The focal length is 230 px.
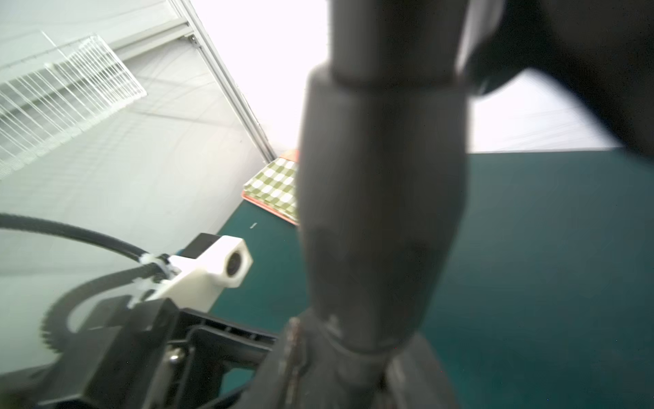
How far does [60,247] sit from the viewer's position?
0.429 meters

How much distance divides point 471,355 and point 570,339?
0.350 ft

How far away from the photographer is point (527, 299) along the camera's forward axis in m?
0.295

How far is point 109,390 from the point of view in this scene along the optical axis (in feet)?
0.362

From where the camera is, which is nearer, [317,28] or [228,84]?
[317,28]

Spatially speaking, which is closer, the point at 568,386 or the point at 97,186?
the point at 568,386

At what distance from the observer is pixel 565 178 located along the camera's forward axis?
0.385 meters

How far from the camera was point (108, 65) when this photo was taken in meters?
0.417

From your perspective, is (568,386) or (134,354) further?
(568,386)

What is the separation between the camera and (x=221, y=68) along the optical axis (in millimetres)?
626

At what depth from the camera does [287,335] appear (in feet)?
0.281

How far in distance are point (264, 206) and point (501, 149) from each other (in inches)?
22.06

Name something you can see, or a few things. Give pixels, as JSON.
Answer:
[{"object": "rod", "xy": [379, 212]}]

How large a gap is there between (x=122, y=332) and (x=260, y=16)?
0.588 meters

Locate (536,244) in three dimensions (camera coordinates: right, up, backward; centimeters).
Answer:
(31.1, -5.5, -33.4)

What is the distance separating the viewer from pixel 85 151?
444 millimetres

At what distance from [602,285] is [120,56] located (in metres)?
0.858

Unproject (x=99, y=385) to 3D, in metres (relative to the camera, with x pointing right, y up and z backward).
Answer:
(-0.103, -0.076, -0.107)
